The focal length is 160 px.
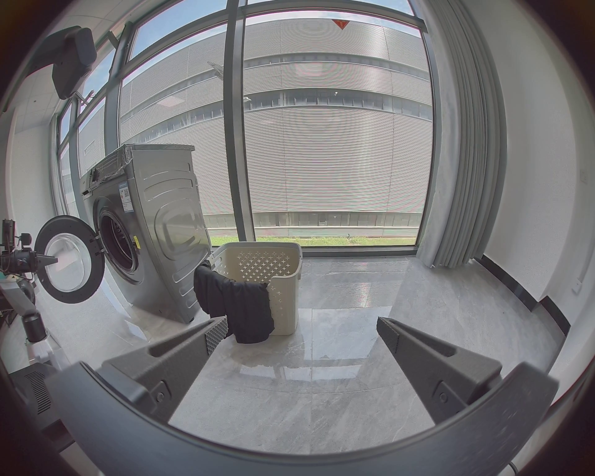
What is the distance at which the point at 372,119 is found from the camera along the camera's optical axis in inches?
34.99

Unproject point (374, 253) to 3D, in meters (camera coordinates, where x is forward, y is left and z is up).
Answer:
(1.225, -0.623, -0.124)

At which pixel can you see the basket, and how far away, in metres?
(263, 273), 0.782 metres

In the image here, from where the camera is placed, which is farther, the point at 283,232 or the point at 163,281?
the point at 283,232

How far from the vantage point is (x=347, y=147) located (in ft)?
3.25

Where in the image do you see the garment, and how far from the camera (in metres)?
(238,303), 0.505 metres

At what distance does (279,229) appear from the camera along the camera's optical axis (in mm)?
1288

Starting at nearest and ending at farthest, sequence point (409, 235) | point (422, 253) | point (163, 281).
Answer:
point (163, 281) → point (422, 253) → point (409, 235)

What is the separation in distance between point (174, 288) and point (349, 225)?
1.21 m

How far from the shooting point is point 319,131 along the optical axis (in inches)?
37.74

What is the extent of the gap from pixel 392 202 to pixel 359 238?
0.40 meters

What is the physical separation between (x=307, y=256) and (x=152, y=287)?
102.1 cm

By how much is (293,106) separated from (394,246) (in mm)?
1352

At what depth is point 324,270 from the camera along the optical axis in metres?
1.10

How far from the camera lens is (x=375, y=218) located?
1213 mm

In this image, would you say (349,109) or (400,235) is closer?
(349,109)

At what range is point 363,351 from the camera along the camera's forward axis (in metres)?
0.55

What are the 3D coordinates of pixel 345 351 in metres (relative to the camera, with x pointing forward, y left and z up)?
(0.556, -0.194, -0.464)

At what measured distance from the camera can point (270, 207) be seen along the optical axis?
1.21 m
